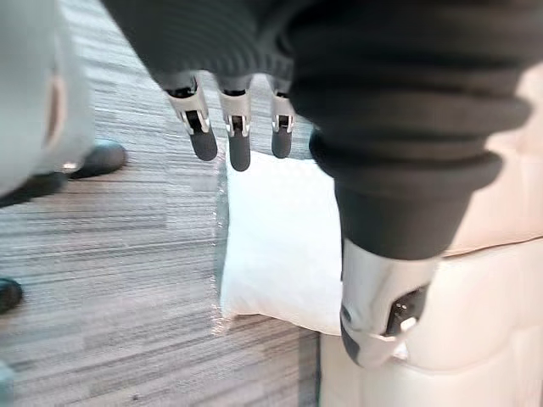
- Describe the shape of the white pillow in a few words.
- Roughly rectangular
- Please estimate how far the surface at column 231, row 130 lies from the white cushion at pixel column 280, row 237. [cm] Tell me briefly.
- I get 33.3 cm.
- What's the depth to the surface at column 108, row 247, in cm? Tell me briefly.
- That's 51.9 cm.
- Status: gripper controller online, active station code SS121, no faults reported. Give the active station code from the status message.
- SS121
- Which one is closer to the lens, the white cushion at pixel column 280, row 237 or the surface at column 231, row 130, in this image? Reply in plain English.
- The surface at column 231, row 130, by the look of it.
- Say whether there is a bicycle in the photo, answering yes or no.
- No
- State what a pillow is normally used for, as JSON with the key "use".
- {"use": "resting the head or supporting the body"}
